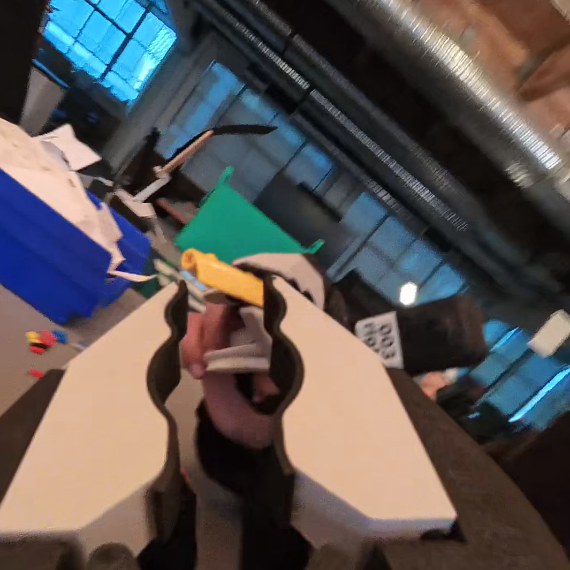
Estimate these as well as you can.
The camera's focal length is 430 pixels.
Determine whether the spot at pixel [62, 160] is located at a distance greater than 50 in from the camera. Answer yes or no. No
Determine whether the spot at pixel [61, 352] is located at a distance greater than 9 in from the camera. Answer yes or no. Yes
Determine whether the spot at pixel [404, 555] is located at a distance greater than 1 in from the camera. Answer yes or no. Yes
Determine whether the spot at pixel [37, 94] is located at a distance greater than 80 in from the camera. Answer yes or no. Yes
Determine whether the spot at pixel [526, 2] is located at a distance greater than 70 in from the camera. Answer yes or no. Yes
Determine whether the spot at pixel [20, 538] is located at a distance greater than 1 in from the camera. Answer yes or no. Yes
